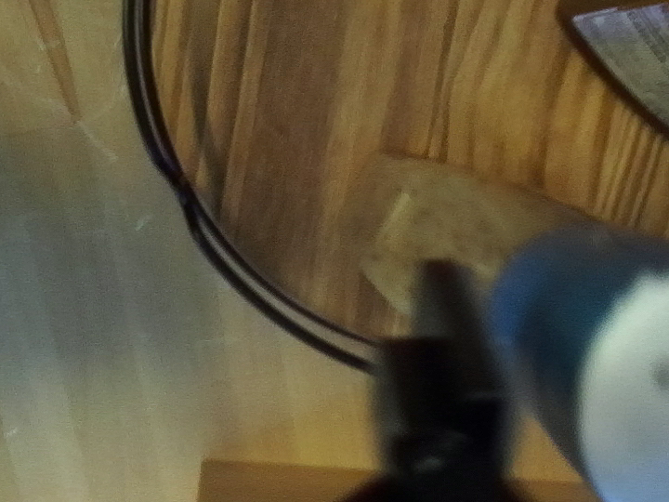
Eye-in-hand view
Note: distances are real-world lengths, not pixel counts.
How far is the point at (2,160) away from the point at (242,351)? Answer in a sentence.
The 3D distance between the point at (2,160) and the point at (242,351) comes to 11.5 centimetres.
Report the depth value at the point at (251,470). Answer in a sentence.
In this image, the depth of the point at (251,470) is roughly 37.5 centimetres.
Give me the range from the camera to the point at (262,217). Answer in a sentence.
From where the picture was taken, the point at (262,217) is about 34.1 centimetres away.
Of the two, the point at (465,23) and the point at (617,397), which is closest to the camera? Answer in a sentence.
Between the point at (465,23) and the point at (617,397), the one more in the foreground is the point at (617,397).
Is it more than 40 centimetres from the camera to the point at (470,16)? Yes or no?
no
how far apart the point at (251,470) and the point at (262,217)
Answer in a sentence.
The direct distance between the point at (251,470) and the point at (262,217) works out to 10.3 centimetres.
